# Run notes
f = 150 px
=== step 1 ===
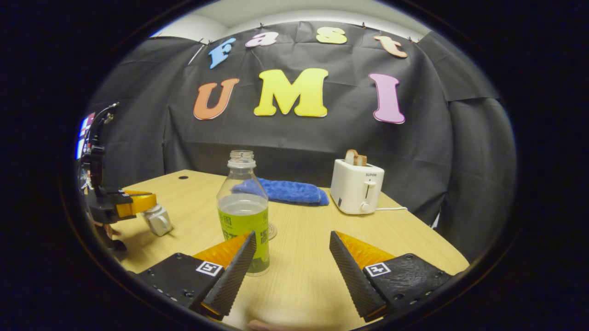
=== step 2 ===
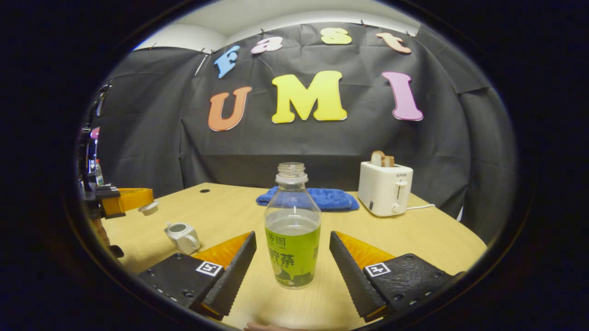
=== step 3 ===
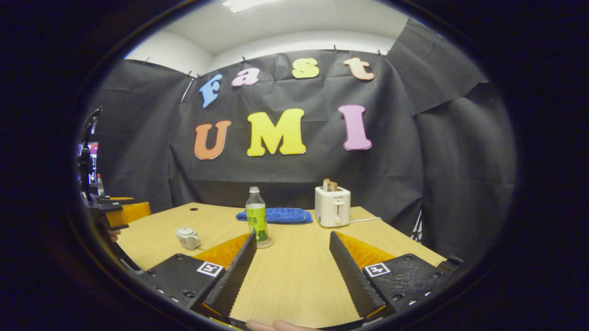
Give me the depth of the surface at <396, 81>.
~65.2 centimetres

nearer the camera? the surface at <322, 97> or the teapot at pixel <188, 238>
the teapot at pixel <188, 238>

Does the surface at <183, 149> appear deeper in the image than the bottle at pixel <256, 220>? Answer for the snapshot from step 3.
yep

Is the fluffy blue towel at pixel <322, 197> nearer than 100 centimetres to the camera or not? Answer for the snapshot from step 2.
yep

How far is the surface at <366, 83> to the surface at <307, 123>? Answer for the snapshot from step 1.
~38.1 centimetres

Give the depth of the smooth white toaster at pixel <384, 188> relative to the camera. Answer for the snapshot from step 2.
~35.1 centimetres

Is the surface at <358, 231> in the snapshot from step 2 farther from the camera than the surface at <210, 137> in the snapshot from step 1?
nope

